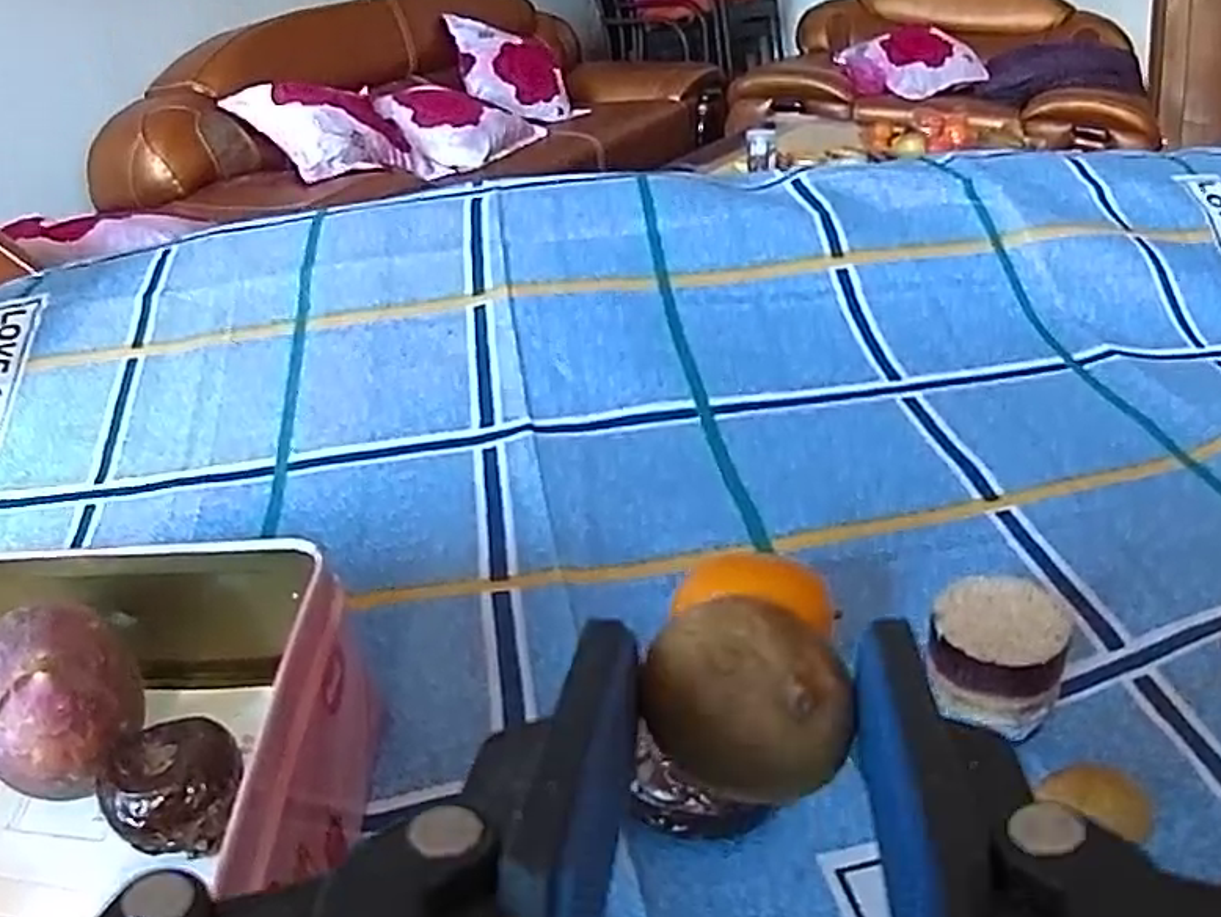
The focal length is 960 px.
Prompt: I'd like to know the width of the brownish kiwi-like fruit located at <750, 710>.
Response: 2.7 centimetres or so.

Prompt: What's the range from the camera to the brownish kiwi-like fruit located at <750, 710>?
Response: I'd say 11.0 centimetres.

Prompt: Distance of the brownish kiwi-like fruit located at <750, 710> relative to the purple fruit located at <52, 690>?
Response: About 16.5 centimetres apart.

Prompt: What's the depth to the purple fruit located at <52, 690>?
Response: Somewhere near 16.5 centimetres.

